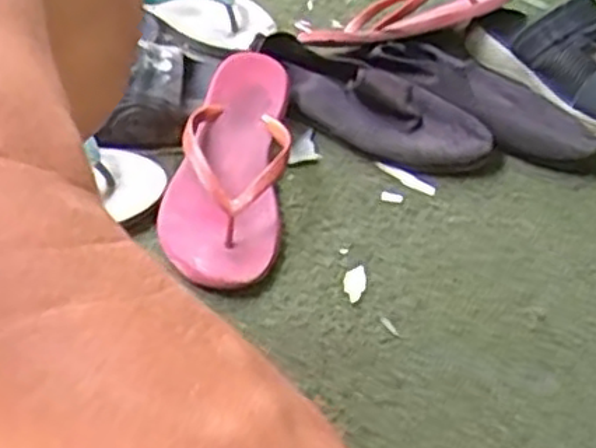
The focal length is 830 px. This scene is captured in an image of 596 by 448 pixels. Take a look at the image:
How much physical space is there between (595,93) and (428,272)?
0.281 metres

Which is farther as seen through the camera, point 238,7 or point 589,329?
point 238,7

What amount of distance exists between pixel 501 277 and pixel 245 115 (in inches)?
10.45

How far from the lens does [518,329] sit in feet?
2.072

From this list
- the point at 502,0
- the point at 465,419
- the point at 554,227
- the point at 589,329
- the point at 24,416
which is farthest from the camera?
the point at 502,0

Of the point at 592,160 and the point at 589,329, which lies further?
the point at 592,160

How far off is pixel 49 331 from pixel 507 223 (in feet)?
2.083

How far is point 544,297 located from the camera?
2.160 ft

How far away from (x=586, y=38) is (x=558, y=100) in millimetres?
75

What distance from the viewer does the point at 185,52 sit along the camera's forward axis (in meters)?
0.828

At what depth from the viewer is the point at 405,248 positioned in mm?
692

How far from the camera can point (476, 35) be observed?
887 millimetres

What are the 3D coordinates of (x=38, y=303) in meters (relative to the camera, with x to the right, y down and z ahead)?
(-0.039, 0.012, 0.125)

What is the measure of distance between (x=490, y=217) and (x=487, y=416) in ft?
0.672

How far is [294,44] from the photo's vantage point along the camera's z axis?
810 millimetres

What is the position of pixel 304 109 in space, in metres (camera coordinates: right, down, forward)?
(0.006, -0.108, 0.780)

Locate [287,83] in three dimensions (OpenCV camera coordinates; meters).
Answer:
(-0.010, -0.134, 0.790)

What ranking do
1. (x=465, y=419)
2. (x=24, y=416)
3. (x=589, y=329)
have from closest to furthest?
(x=24, y=416) < (x=465, y=419) < (x=589, y=329)

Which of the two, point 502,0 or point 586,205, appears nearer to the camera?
point 586,205

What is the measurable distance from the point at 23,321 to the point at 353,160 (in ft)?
2.170

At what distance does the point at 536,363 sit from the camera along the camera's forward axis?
612 mm

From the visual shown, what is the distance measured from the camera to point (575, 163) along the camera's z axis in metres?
0.780

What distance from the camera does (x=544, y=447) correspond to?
565 mm
